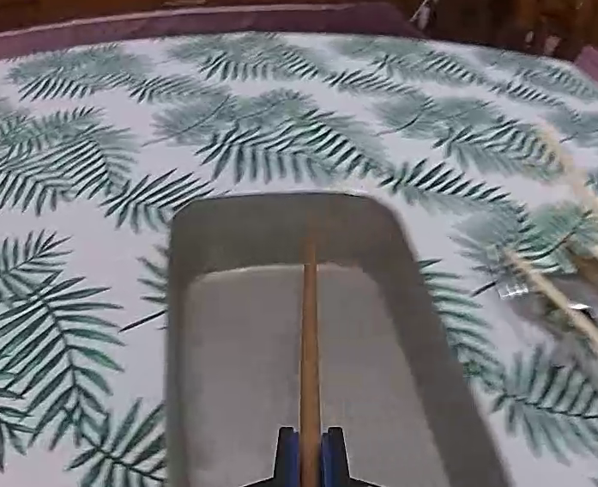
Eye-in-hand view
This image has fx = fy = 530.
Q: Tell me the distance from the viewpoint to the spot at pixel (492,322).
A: 304 millimetres
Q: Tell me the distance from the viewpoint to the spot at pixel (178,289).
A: 274 millimetres
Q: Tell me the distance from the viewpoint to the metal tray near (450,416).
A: 221 millimetres
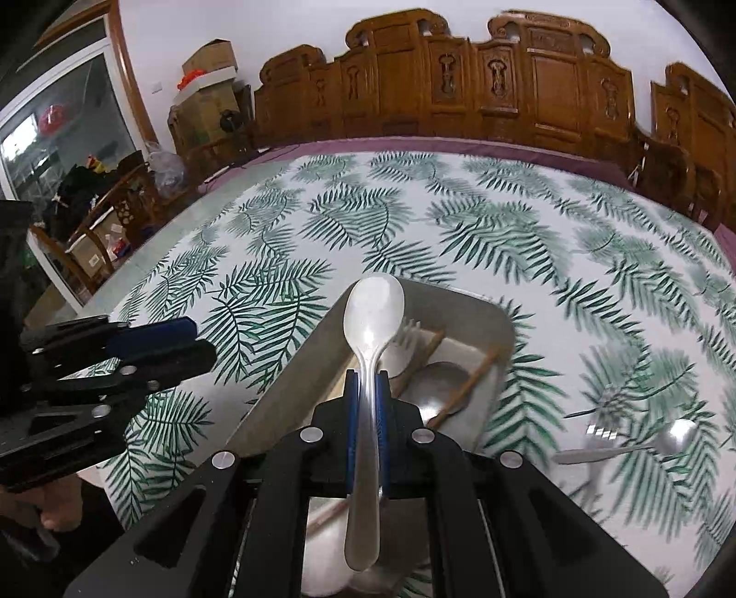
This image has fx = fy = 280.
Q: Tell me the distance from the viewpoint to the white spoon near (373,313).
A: 139 millimetres
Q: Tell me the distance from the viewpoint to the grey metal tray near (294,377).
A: 178 millimetres
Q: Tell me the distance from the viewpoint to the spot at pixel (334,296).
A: 288 millimetres
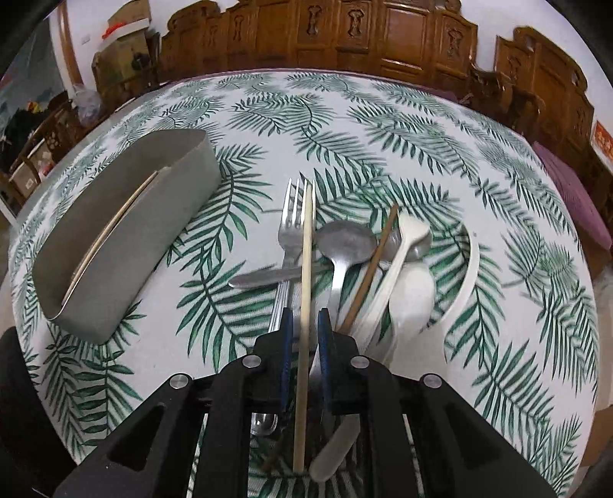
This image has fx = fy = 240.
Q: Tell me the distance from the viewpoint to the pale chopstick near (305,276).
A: 148 millimetres
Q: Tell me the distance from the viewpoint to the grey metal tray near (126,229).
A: 128 millimetres
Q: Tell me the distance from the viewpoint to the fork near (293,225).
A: 181 millimetres
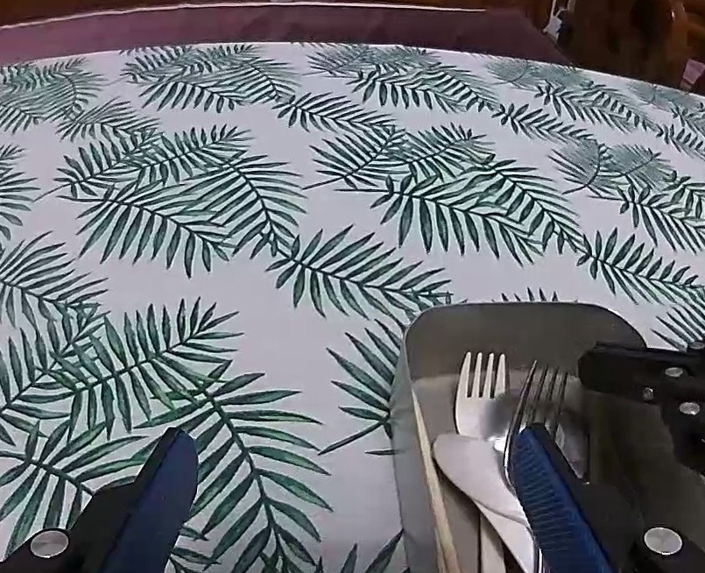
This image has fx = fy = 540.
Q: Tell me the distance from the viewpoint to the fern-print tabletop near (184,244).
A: 338 millimetres
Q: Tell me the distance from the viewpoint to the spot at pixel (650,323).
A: 320 millimetres
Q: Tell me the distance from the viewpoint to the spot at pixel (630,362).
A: 191 millimetres
